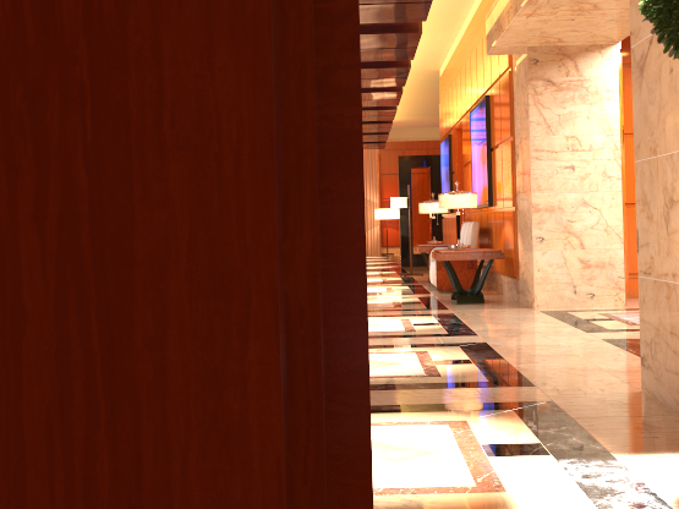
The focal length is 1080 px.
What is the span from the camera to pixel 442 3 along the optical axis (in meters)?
15.9

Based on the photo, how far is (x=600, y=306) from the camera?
37.0 ft

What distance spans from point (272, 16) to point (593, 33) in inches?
414

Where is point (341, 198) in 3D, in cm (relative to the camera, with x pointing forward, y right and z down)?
(60, 0, -3)

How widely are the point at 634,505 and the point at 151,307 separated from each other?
3101 mm

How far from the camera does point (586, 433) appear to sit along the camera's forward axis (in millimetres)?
4575

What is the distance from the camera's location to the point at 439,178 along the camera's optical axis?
24.3m

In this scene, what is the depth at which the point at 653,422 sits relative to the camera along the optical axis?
4778 mm

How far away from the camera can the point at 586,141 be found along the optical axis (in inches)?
443

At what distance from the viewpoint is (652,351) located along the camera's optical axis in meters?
5.43

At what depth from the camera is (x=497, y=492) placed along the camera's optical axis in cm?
362

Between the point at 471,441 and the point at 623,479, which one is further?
the point at 471,441

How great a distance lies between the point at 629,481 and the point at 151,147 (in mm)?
3438

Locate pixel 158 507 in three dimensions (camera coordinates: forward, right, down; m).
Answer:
(0.57, -0.09, 0.13)

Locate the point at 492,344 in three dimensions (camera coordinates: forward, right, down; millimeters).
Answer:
(8074, 1135, 666)

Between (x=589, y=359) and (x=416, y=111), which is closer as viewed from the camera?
(x=589, y=359)

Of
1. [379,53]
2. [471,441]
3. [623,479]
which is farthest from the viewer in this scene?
[379,53]

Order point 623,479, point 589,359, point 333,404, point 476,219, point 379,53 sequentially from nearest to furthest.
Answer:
point 333,404 < point 623,479 < point 589,359 < point 379,53 < point 476,219

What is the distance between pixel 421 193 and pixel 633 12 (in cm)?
3031

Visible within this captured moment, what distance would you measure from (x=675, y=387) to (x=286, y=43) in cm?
480

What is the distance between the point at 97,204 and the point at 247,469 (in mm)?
159

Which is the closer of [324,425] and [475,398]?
[324,425]

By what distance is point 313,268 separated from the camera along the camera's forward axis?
1.92 feet
